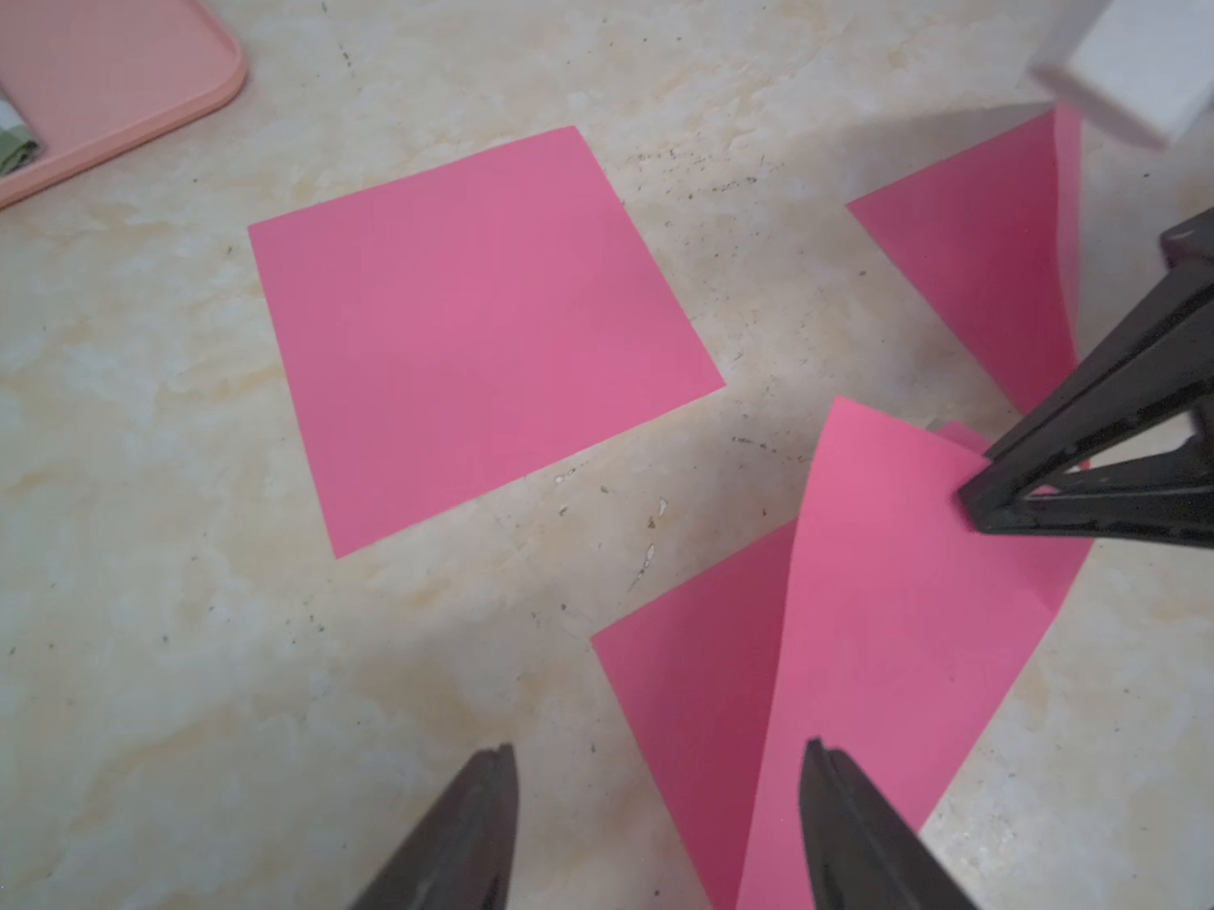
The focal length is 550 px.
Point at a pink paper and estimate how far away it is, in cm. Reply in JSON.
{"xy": [484, 330], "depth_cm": 26.7}
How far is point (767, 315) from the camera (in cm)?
28.1
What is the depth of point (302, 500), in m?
0.230
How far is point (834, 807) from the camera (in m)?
0.077
